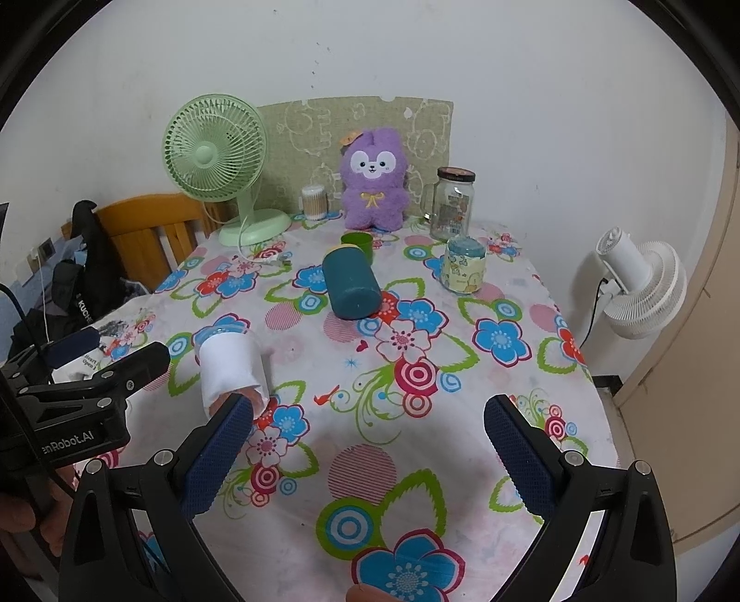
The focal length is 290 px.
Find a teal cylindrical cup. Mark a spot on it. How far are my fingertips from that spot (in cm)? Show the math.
Where the fingertips would meet: at (370, 394), depth ≈ 12.9 cm
Teal cylindrical cup: at (353, 289), depth ≈ 33.3 cm
Ahead = object depth - fingertip depth = 33.3 - 12.9 = 20.4 cm
Right of the fingertips ≈ -1.9 cm
Down from the fingertips ≈ -6.8 cm
Total distance = sqrt(ahead^2 + right^2 + down^2) = sqrt(20.4^2 + (-1.9)^2 + (-6.8)^2) = 21.6 cm
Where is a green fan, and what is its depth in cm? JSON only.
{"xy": [214, 145], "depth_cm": 36.6}
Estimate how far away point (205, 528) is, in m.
0.16
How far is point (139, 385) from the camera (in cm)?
10.5
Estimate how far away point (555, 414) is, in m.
0.24
